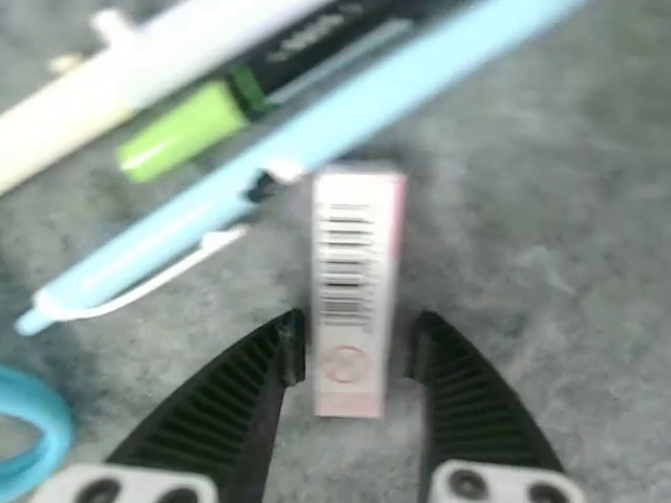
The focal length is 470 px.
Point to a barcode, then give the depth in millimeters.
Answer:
[355, 294], 100 millimeters

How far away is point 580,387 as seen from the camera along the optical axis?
0.127m

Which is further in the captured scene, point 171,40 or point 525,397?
point 525,397

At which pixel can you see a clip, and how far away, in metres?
(216,241), 0.105 metres

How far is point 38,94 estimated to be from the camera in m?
0.091

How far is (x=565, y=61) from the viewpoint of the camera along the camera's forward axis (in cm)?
9.7

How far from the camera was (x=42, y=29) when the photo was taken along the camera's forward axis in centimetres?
9.1

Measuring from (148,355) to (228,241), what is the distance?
39 mm

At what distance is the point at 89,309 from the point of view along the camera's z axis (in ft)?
0.363

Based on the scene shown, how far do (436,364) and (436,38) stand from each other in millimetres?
66

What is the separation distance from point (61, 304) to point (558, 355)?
122 mm

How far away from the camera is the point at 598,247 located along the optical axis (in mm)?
112

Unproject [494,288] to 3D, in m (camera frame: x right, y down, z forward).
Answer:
(0.036, 0.009, 0.116)

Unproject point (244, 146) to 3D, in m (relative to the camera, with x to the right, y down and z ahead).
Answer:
(-0.022, -0.023, 0.102)

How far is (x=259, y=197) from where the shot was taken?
9.8 centimetres

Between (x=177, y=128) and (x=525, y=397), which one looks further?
(x=525, y=397)

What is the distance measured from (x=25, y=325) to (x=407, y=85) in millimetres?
104

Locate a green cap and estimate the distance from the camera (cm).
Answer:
[184, 141], 9.4 cm

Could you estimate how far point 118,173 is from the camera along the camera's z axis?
0.103 meters

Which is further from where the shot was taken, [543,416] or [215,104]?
[543,416]
